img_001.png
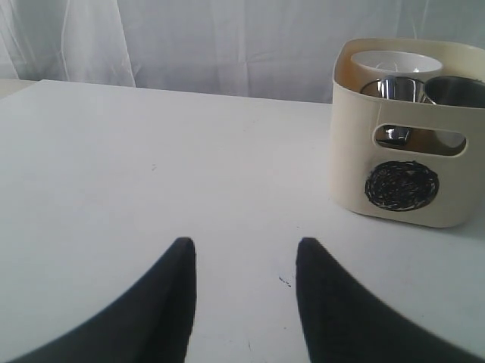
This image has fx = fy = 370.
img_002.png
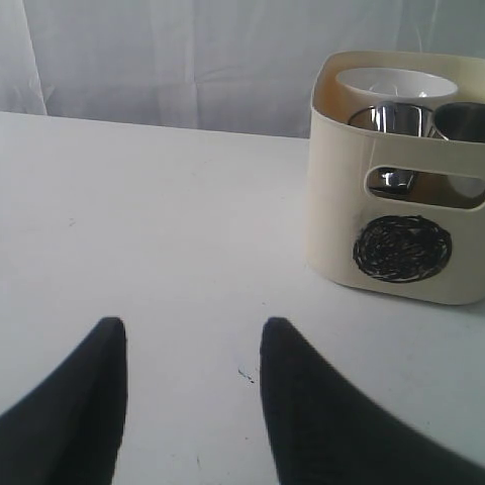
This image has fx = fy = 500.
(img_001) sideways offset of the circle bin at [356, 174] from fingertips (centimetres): 11.9 right
